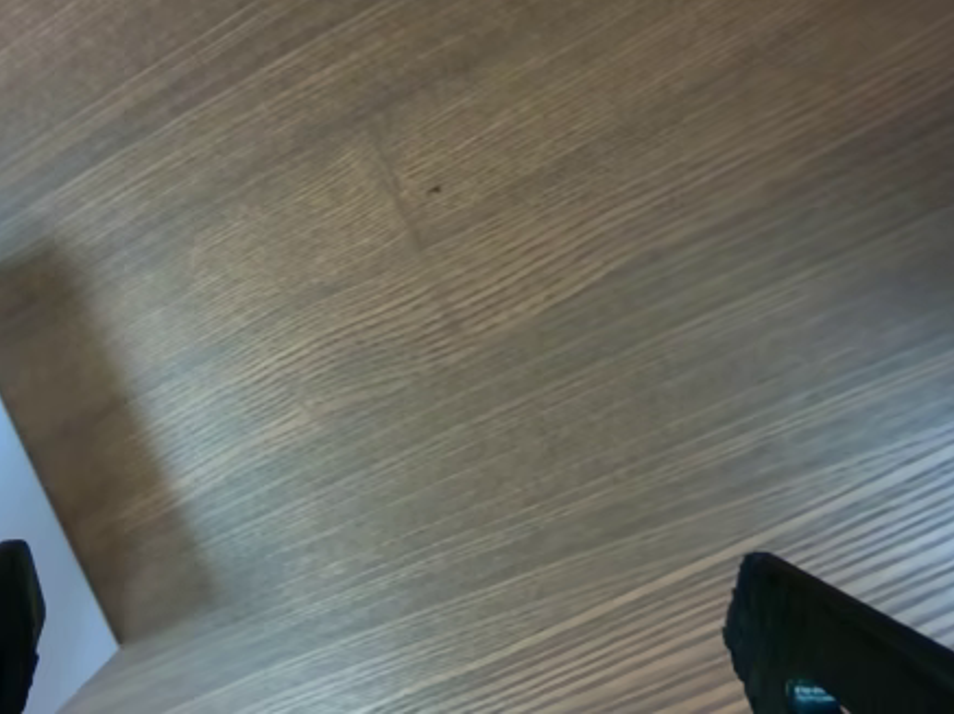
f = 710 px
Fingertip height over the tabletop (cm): 21
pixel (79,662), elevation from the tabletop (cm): 3
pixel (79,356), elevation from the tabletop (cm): 0
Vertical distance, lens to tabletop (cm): 30
